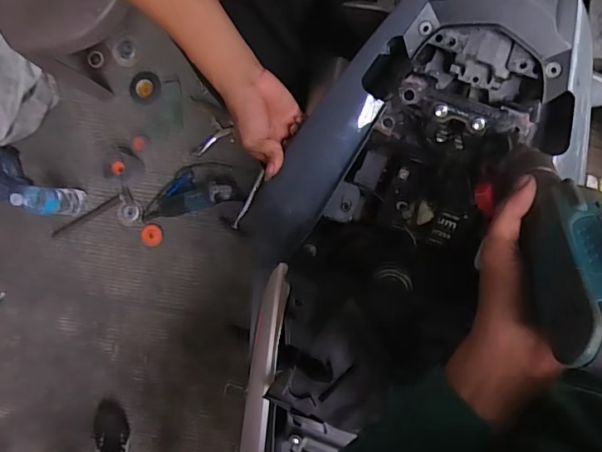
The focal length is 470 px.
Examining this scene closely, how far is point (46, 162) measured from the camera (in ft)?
5.146

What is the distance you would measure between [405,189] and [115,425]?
4.317 feet

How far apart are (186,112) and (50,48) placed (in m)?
0.387

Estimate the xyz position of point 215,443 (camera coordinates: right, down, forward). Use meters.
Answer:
(-0.280, 0.716, 1.576)

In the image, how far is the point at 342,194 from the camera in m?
0.551

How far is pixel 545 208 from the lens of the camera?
1.132ft

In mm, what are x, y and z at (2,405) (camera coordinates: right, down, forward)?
(-989, 597, 1632)

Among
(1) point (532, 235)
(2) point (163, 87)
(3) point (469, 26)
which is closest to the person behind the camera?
(1) point (532, 235)

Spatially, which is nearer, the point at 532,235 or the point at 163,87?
the point at 532,235

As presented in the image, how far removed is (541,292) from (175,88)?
1380 millimetres

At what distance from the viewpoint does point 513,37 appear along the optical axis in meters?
0.473

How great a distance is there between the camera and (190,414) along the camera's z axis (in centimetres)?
154.6

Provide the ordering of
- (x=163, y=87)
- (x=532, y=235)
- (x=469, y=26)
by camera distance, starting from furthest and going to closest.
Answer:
(x=163, y=87) > (x=469, y=26) > (x=532, y=235)

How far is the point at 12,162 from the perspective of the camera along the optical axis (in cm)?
157.6

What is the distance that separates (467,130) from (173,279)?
117.9 cm

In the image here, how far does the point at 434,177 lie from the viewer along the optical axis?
1.814 ft

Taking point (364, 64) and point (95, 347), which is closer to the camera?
point (364, 64)

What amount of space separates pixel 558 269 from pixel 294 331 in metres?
0.387

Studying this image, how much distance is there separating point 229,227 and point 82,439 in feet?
2.767

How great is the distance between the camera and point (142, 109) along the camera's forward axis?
4.933 feet

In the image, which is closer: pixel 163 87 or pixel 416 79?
pixel 416 79

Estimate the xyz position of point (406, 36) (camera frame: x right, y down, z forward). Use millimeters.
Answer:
(112, -201, 495)

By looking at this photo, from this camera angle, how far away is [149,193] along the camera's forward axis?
4.965ft
